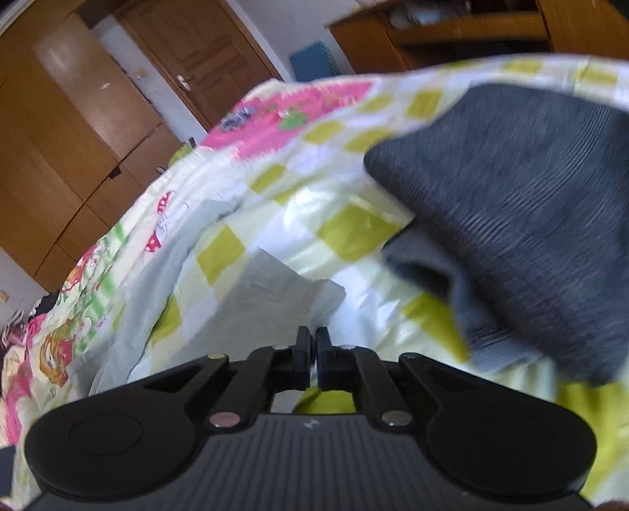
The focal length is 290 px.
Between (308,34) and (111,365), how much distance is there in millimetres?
2371

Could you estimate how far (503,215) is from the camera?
0.397 feet

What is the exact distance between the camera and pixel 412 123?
12.28 inches

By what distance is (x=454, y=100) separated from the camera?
28.1 cm

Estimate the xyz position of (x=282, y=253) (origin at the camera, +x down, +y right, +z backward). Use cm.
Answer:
(-1.1, -2.4, -26.2)

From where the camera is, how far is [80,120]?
1.37m

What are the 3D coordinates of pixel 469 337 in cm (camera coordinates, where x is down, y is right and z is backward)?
(3.6, 8.1, -12.9)

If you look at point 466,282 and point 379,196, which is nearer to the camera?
point 466,282

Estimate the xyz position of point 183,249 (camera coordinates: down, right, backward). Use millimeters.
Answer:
(-23, -172, -376)

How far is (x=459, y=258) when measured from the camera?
125mm

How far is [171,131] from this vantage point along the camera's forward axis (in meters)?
1.79

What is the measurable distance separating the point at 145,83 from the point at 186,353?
102.89 inches

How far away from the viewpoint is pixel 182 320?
295mm

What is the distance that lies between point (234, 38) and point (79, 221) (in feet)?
6.76

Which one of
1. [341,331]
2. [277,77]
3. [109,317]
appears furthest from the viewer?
[277,77]

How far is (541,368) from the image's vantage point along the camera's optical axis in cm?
10.8

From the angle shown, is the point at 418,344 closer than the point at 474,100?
Yes

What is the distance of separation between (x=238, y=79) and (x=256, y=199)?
254.5 centimetres

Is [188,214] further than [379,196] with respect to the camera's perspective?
Yes

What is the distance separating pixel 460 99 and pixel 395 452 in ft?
0.88

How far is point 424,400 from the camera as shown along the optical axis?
64mm

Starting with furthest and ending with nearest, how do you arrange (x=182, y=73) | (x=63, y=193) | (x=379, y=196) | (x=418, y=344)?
(x=182, y=73) > (x=63, y=193) > (x=379, y=196) > (x=418, y=344)

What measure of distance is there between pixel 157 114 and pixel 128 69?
29.31 inches
